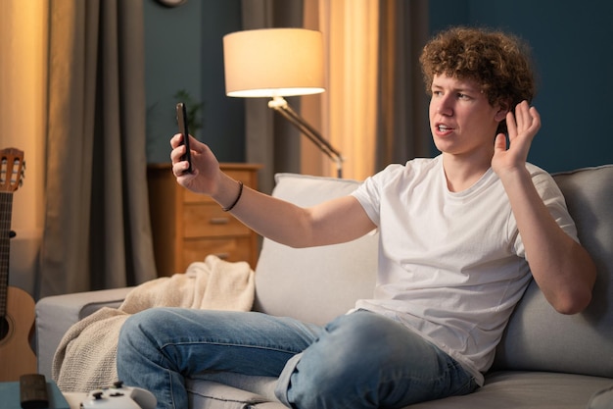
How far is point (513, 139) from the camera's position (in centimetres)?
158

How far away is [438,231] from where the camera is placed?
1707mm

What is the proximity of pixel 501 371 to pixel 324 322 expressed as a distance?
534mm

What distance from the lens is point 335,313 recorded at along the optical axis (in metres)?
2.11

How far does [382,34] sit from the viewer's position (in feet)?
15.9

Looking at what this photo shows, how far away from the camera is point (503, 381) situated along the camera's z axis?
1.66 m

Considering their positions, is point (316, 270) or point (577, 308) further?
point (316, 270)

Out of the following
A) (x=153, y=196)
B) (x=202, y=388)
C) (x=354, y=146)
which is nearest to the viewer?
(x=202, y=388)

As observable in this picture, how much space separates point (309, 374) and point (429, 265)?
1.39ft

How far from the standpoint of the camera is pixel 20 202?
130 inches

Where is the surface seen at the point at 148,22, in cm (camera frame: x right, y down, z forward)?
(-77, -88, 383)

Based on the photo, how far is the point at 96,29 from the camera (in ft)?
11.2

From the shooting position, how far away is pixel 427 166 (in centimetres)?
188

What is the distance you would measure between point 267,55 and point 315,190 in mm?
868

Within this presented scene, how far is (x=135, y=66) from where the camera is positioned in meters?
3.55

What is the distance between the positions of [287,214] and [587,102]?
3.72 metres

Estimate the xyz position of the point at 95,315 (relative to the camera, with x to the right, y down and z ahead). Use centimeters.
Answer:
(-56, 30, 210)

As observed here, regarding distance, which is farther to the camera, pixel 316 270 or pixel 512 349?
pixel 316 270

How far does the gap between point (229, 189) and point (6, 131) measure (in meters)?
1.84

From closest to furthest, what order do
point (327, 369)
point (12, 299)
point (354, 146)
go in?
point (327, 369) < point (12, 299) < point (354, 146)

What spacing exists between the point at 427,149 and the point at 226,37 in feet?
7.38

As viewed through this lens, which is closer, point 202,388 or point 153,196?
point 202,388

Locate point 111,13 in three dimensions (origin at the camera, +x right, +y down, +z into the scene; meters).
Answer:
(-0.85, -0.84, 3.45)
